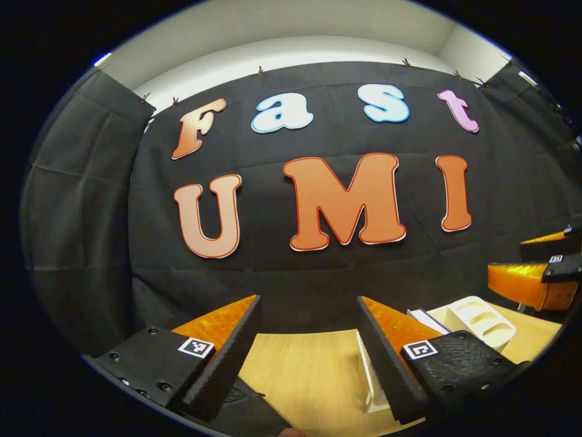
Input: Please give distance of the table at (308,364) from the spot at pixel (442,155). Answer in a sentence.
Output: The estimated distance from the spot at pixel (442,155) to the table at (308,364) is 91.1 cm.
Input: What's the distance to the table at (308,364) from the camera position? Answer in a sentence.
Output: The camera is separated from the table at (308,364) by 43.1 cm.
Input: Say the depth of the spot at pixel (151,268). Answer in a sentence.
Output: Measured from the camera, the spot at pixel (151,268) is 71.9 cm away.
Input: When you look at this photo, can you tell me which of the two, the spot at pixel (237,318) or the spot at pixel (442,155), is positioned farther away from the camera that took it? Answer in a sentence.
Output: When the spot at pixel (237,318) and the spot at pixel (442,155) are compared by camera distance, the farther is the spot at pixel (442,155).
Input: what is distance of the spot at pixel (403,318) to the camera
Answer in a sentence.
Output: The spot at pixel (403,318) sits 9.2 cm from the camera.
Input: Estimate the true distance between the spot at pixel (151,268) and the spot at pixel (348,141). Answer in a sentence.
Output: Measured point to point, the spot at pixel (151,268) and the spot at pixel (348,141) are 102.5 cm apart.
